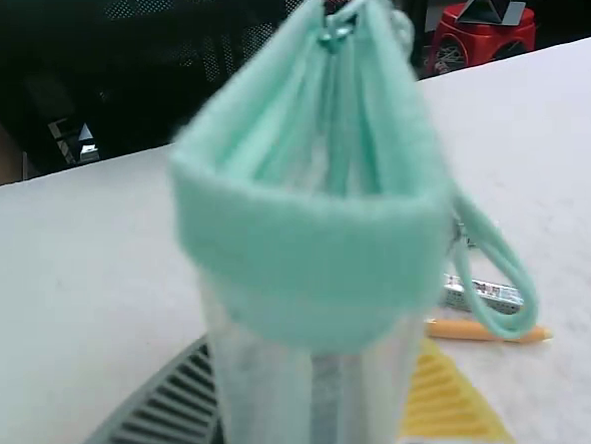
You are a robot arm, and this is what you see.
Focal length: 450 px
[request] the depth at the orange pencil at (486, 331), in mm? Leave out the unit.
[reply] 278
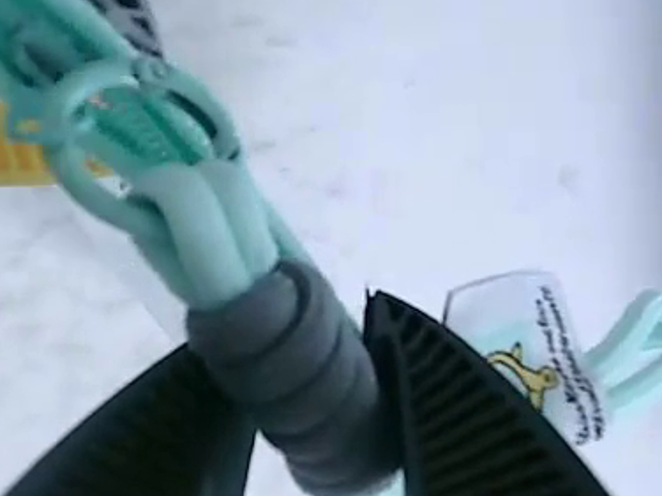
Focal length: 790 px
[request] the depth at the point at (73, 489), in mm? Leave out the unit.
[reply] 94
